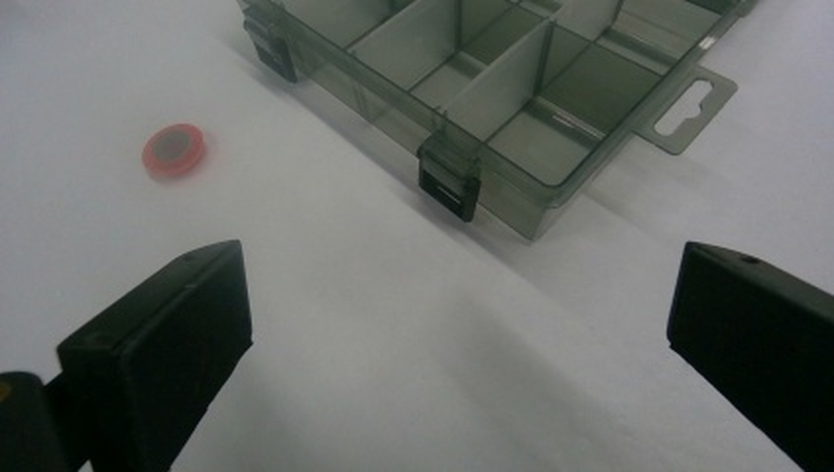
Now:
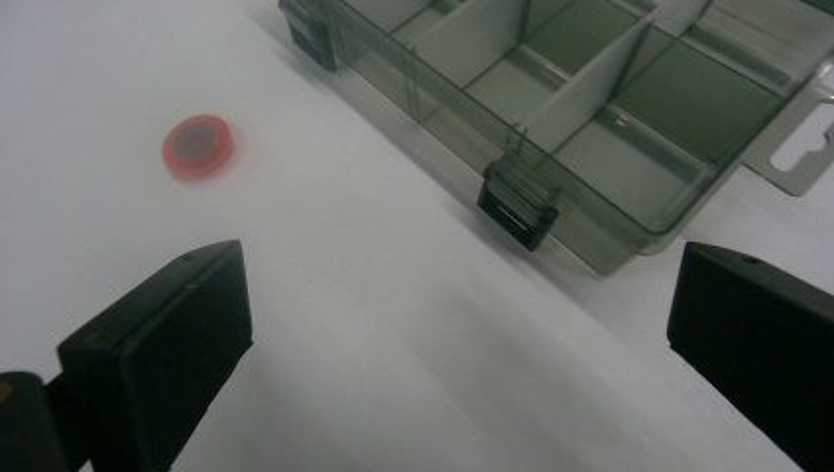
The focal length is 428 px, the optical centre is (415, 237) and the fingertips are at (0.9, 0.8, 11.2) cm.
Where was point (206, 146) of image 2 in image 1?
[182, 151]
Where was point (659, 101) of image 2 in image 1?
[574, 89]
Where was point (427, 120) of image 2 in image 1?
[378, 119]
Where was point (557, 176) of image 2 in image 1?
[473, 147]
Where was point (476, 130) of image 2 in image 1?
[414, 120]
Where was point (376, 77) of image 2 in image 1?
[332, 85]
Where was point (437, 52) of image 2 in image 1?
[376, 55]
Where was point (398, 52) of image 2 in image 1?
[341, 56]
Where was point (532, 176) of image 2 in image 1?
[454, 151]
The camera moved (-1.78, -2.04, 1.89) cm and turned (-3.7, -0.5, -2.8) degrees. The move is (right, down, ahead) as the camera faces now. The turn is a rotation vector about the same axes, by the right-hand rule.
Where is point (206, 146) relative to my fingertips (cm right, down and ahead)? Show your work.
Same point in image 1: (182, 151)
Lens distortion: small
With the camera's turn undone = (182, 151) rotated by (3.7, 0.5, 2.8) degrees = (188, 111)
Disparity in y = 111 − 146 = -35 px
Pixels from centre = 111 − 237 = -126 px
Depth = (focal length × move down − pixels from centre × move ahead) / disparity = (428 × (-2.04) − (-126) × 1.89) / (-35) = (-873.12 − (-238.14)) / (-35) = -634.98 / (-35) = 18.1 cm
Right of the camera = (x − centre x) × depth / focal length = (206 − 415) × 18.1 / 428 = -8.8 cm
Down from the camera = (y − centre y) × depth / focal length = (146 − 237) × 18.1 / 428 = -3.8 cm
From the fingertips = (right, down, depth) − fingertips = (-8.8, -3.8, 18.1) − (0.9, 0.8, 11.2) = (-9.7, -4.6, 6.9) cm
Between the fingers? no
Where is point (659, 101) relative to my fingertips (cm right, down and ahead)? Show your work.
Same point in image 1: (574, 89)
Lens distortion: small
With the camera's turn undone = (574, 89) rotated by (3.7, 0.5, 2.8) degrees = (590, 65)
Disparity in x = 590 − 659 = -69 px
Pixels from centre = 590 − 415 = 175 px
Depth = (focal length × move right − pixels from centre × move ahead) / disparity = (428 × (-1.78) − 175 × 1.89) / (-69) = (-761.84 − 330.75) / (-69) = -1092.59 / (-69) = 15.8 cm
Right of the camera = (x − centre x) × depth / focal length = (659 − 415) × 15.8 / 428 = 9.0 cm
Down from the camera = (y − centre y) × depth / focal length = (101 − 237) × 15.8 / 428 = -5.0 cm
From the fingertips = (right, down, depth) − fingertips = (9.0, -5.0, 15.8) − (0.9, 0.8, 11.2) = (8.1, -5.8, 4.6) cm
Between the fingers? no
